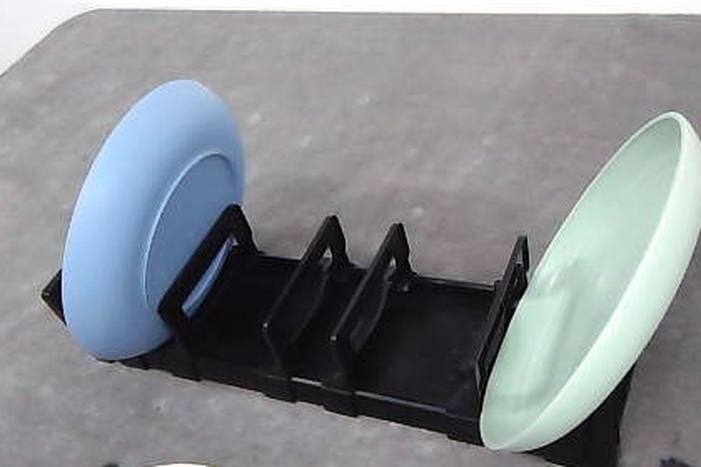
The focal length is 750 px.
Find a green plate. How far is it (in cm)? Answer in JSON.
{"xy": [606, 276], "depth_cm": 45.1}
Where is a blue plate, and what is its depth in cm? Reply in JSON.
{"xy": [169, 167], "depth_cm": 45.9}
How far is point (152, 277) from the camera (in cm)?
48.1
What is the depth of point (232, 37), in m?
0.882
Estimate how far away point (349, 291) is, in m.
0.557
